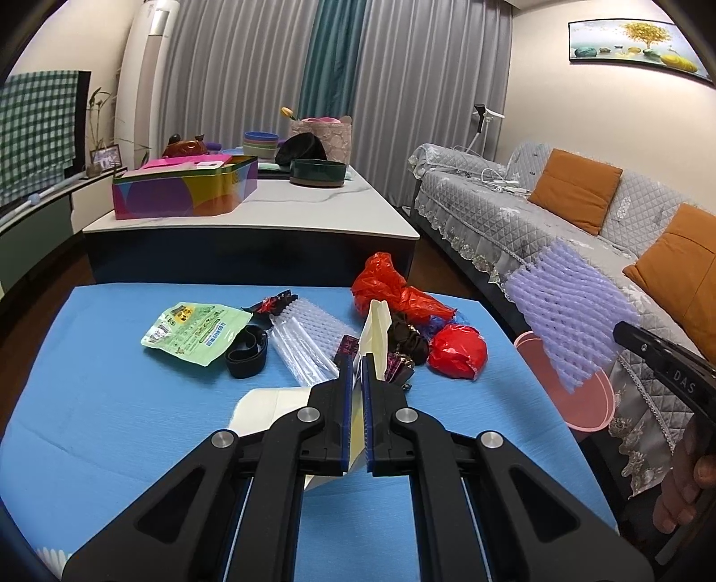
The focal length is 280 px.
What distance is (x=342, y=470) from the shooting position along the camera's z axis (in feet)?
0.213

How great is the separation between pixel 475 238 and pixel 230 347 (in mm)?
1038

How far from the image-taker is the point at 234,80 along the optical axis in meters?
1.474

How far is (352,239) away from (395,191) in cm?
199.0

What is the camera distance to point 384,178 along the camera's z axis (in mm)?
2124

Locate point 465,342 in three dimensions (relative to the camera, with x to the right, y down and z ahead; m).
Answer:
(0.126, 0.059, 0.304)

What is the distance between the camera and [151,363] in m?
0.240

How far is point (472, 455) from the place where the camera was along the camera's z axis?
6.5cm

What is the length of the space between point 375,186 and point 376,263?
200.4cm

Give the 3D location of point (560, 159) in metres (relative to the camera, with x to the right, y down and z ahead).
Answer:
(1.127, -0.741, 1.099)

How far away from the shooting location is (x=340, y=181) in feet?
2.094

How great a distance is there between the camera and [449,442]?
65 millimetres

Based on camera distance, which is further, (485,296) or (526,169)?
(526,169)

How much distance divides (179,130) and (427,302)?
7.683 ft

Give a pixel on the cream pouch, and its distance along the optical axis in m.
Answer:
(375,331), 0.139 m

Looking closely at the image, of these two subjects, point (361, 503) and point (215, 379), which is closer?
point (361, 503)

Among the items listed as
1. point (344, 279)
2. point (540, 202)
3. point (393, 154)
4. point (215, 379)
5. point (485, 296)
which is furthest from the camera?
point (393, 154)

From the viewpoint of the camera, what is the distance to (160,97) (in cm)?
131.9
